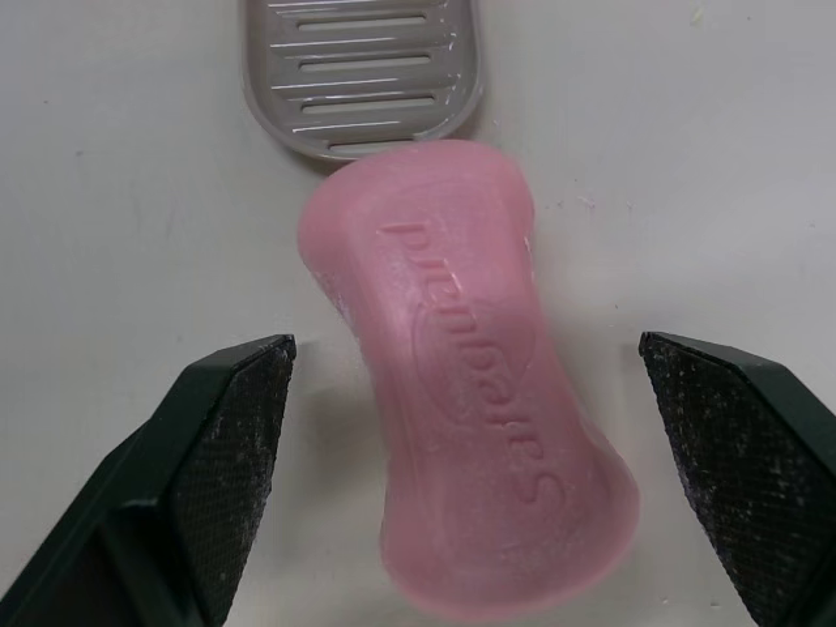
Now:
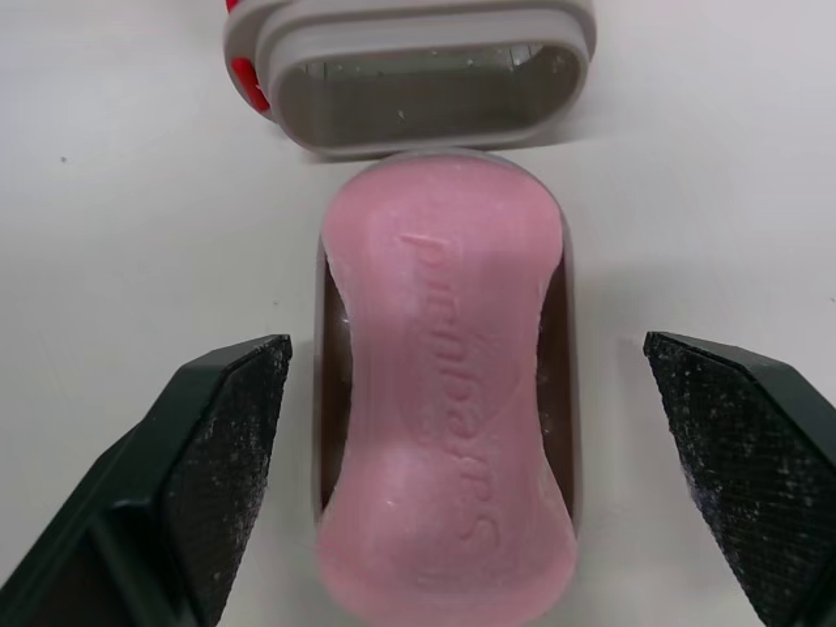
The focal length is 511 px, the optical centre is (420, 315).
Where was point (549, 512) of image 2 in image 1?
moved
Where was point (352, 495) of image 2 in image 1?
moved
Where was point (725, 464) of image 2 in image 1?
on the gripper
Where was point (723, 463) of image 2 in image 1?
on the gripper
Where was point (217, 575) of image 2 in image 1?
on the gripper
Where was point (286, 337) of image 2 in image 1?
on the gripper
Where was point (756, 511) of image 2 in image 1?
on the gripper
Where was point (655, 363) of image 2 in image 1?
on the gripper
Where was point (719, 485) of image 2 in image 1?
on the gripper
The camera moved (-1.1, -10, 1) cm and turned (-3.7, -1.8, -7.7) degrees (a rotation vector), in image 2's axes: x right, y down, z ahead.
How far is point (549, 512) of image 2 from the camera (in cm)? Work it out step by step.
In image 1: it moved, so can't triangulate
Depth: about 8.8 cm
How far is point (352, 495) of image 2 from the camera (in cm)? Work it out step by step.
In image 1: it moved, so can't triangulate
Depth: about 8.9 cm
